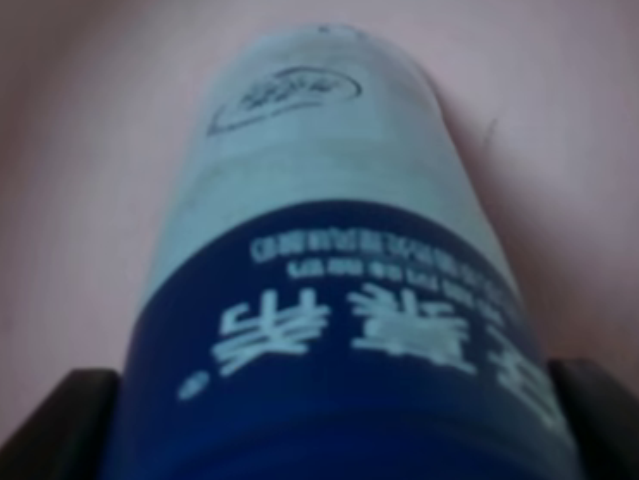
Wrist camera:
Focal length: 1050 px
[request] Give the 3D distance separating the spot at (179,429) and the spot at (469,160). Tell me briefly.
[reply] I get 13.2 centimetres.
[request] Distance of the spot at (74,162) from the lens? Tell me briefly.
[reply] Approximately 22.0 centimetres.
[request] What's the spatial distance between the spot at (526,363) and the spot at (54,248)? Tell me briefly.
[reply] They're about 14.4 centimetres apart.
[request] How far does the spot at (54,248) lie from the point of view of this shot? Tell me briefly.
[reply] Somewhere near 22.3 centimetres.
[request] which is nearer, the spot at (526,363) or the spot at (352,9)
Tell me briefly.
[reply] I'd say the spot at (526,363).
[request] Estimate how far from the lens the spot at (274,329) is. Tell me briefly.
[reply] Looks like 9.4 centimetres.
[request] Pick the nearer of the spot at (469,160) and the spot at (179,429). Tell me briefly.
[reply] The spot at (179,429) is nearer.
